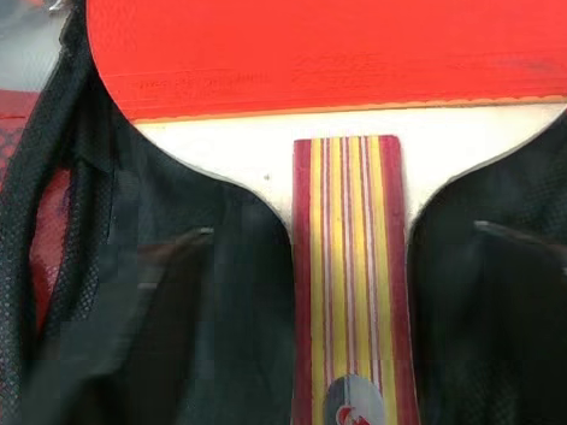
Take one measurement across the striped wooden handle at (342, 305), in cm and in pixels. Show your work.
Actual size ≈ 2.3 cm
Endpoints: (296, 305), (407, 305)
Size in the image = 407 − 296 = 111 px
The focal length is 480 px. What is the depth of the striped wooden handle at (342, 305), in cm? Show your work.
Depth = focal length × actual size / size in the image = 480 × 2.3 / 111 = 9.9 cm
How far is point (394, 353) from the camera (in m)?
0.10
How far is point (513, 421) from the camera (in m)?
0.10
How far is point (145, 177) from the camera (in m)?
0.14
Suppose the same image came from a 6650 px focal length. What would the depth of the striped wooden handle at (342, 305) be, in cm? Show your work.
Depth = focal length × actual size / size in the image = 6650 × 2.3 / 111 = 137.8 cm
